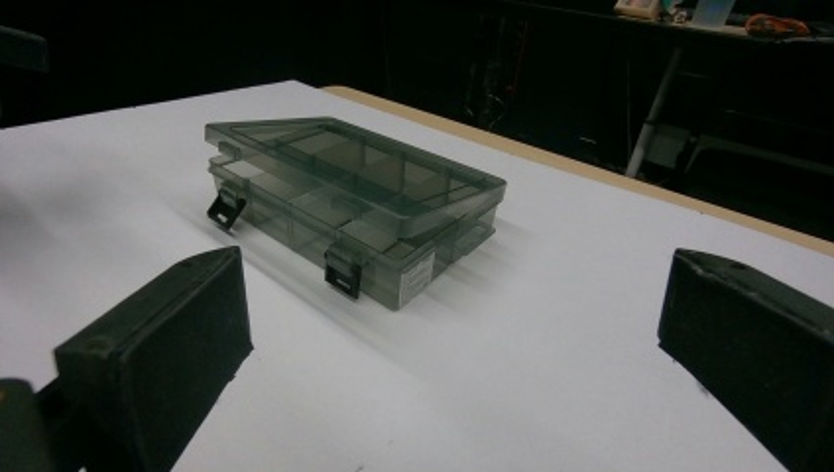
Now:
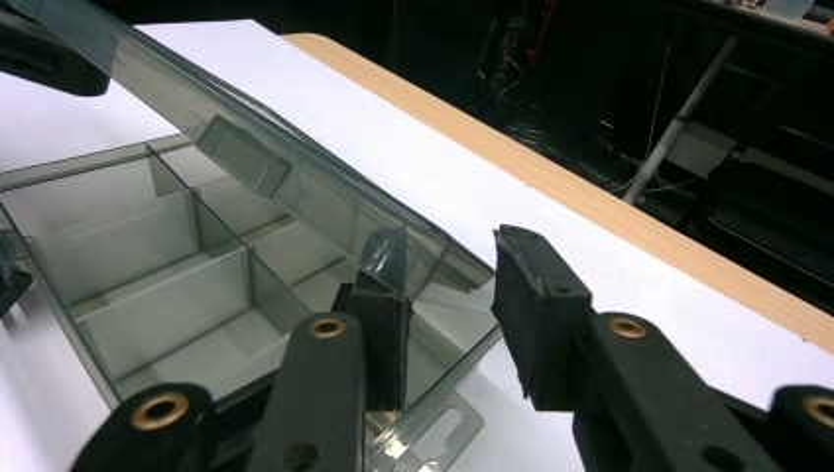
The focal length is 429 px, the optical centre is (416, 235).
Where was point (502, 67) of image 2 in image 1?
[487, 104]
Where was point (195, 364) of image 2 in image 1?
hidden
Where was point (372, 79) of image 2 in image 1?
[388, 110]
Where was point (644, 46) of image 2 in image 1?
[607, 67]
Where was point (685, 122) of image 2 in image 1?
[655, 125]
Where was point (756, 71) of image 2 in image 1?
[704, 73]
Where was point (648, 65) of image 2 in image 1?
[614, 83]
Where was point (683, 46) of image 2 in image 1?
[641, 62]
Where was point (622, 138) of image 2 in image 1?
[606, 152]
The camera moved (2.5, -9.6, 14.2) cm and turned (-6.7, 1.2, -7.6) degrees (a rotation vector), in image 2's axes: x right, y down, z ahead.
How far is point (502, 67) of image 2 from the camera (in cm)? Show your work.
In image 1: (487, 104)
Lens distortion: small
Corrected for the turn = (487, 104) rotated by (6.7, -1.2, 7.6) degrees = (501, 58)
Disparity in y = 58 - 67 = -9 px, too small to triangulate
Depth ≈ 178.4 cm
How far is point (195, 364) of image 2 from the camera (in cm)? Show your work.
In image 1: hidden, so can't triangulate
Depth ≈ 18.0 cm
